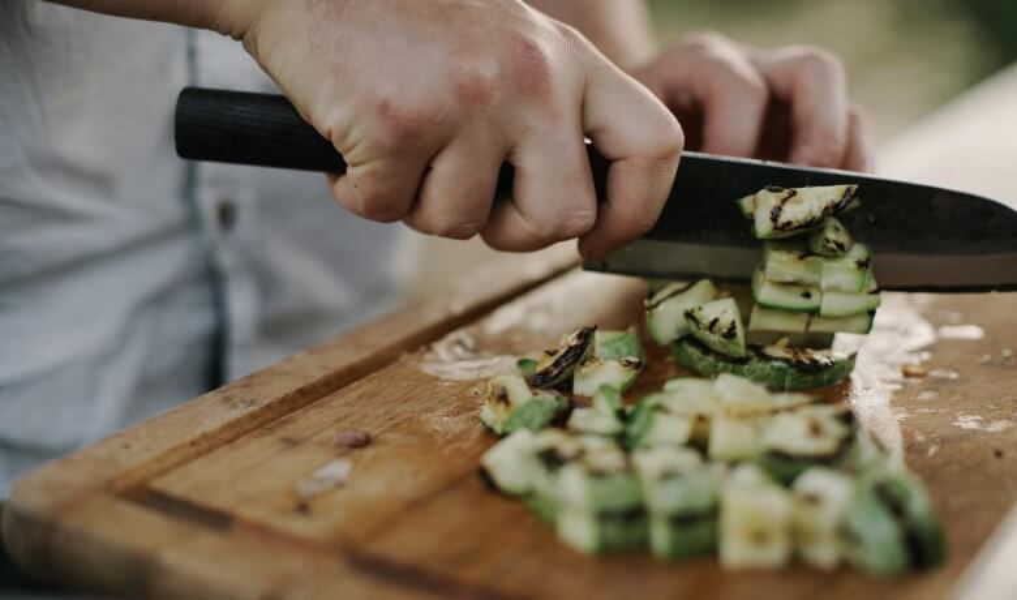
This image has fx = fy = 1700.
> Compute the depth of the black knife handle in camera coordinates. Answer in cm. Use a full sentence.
Along the camera's viewing axis, the black knife handle is 49.2cm out.
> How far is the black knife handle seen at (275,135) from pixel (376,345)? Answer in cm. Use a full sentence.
The segment joining the black knife handle seen at (275,135) and pixel (376,345) has a length of 8.2cm.
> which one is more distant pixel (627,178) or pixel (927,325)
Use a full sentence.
Of the two, pixel (627,178) and pixel (927,325), the farther is pixel (927,325).
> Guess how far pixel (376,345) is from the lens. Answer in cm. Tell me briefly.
Pixel (376,345) lies at roughly 53.8cm from the camera.
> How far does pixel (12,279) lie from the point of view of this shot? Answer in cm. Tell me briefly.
Pixel (12,279) is at a depth of 54.2cm.
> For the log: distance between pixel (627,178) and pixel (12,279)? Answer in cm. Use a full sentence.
The segment joining pixel (627,178) and pixel (12,279) has a length of 20.3cm.
